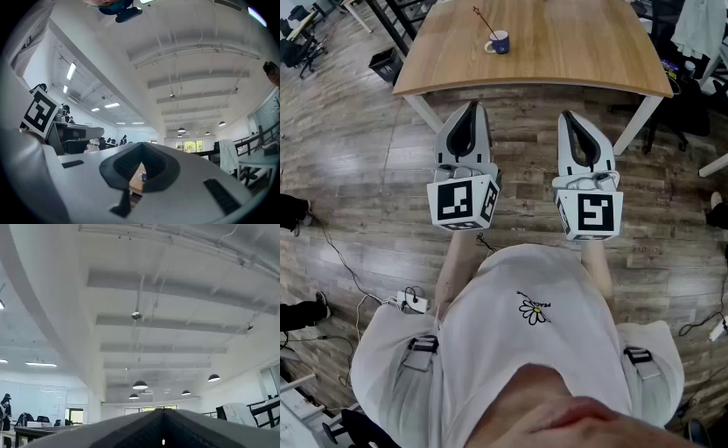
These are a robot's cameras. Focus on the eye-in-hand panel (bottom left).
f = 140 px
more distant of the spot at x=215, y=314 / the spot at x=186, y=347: The spot at x=186, y=347
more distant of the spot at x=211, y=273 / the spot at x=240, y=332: The spot at x=240, y=332
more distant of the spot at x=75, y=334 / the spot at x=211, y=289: The spot at x=211, y=289
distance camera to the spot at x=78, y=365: 272 cm
